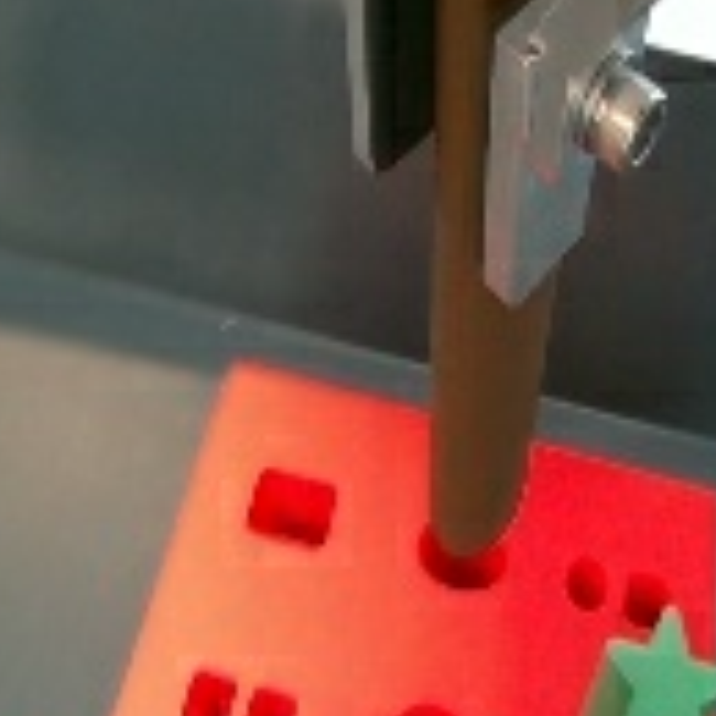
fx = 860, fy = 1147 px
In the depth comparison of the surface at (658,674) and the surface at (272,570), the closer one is the surface at (658,674).
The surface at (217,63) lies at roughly 41.3 cm from the camera.
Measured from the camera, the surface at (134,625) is 41.0 cm away.
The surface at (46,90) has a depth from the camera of 44.7 cm.
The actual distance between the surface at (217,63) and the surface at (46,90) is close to 9.7 cm.
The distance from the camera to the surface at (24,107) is 45.7 cm.
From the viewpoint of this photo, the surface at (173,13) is 40.6 cm away.
